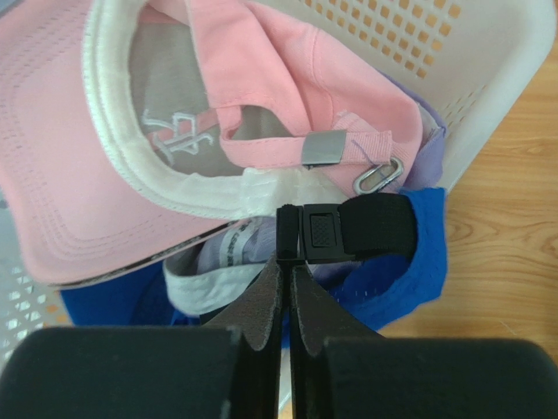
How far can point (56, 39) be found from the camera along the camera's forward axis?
0.216 meters

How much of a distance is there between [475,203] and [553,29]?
127 millimetres

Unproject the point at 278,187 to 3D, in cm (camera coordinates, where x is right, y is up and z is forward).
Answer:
(0.0, 1.1, 18.6)

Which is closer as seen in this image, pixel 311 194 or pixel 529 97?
pixel 311 194

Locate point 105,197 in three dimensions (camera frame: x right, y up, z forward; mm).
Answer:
(-107, 7, 235)

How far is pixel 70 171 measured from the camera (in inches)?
9.54

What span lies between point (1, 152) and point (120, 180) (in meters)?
0.080

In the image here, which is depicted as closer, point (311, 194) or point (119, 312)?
point (311, 194)

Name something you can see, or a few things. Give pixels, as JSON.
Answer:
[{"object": "royal blue cap", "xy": [419, 262]}]

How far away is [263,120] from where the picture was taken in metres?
0.240

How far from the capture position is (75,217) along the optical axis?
235 millimetres

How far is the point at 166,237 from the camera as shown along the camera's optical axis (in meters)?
0.198

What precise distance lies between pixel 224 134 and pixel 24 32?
0.400ft

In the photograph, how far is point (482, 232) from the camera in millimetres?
271

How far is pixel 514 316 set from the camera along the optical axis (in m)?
0.260

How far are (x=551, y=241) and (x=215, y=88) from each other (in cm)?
25.5

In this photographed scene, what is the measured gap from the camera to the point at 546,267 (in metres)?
0.260

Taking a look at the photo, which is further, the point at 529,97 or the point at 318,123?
the point at 529,97
